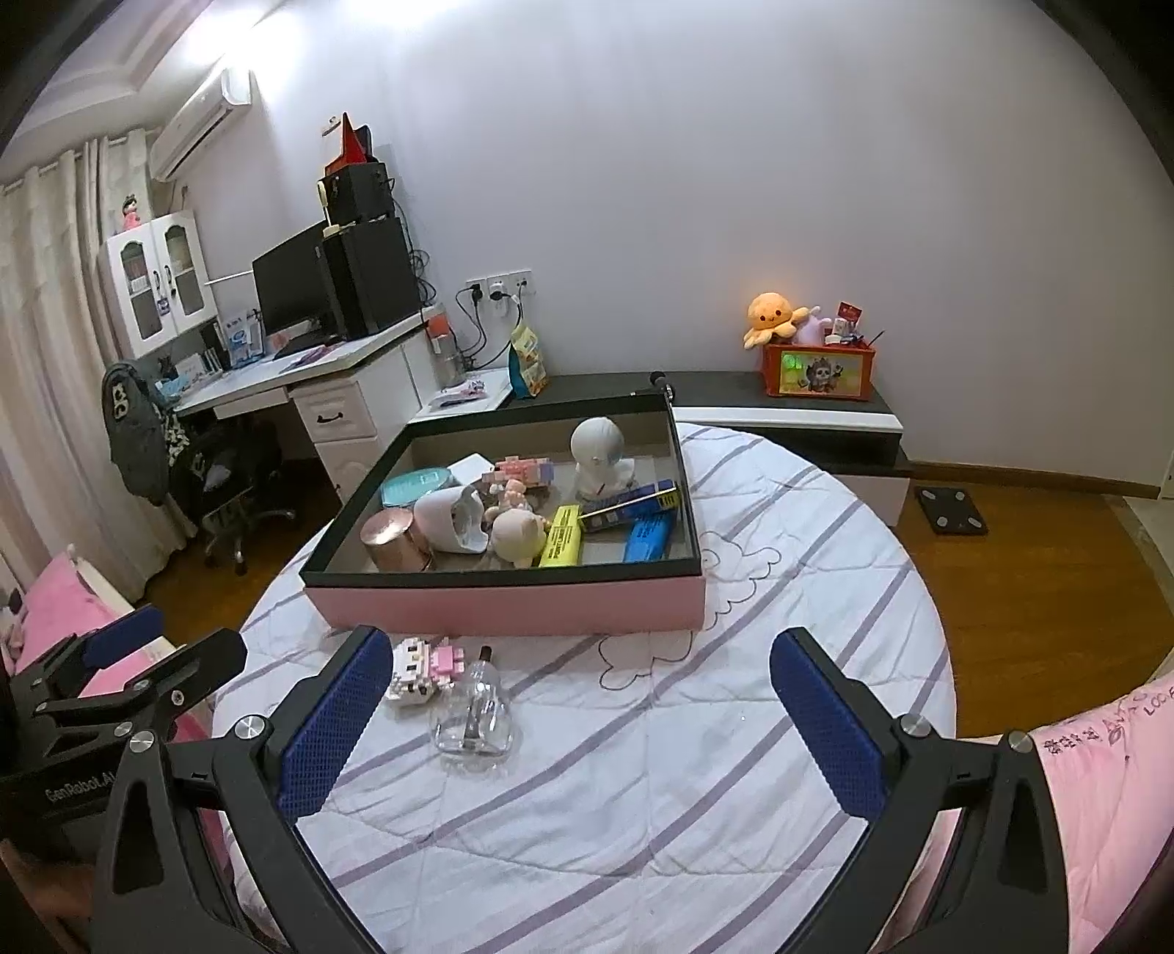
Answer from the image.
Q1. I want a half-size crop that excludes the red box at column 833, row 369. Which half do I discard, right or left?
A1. right

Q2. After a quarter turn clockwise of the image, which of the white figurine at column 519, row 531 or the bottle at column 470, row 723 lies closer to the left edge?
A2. the bottle

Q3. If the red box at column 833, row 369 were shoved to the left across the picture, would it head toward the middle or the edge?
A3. the middle

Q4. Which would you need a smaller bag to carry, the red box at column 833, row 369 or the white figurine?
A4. the white figurine

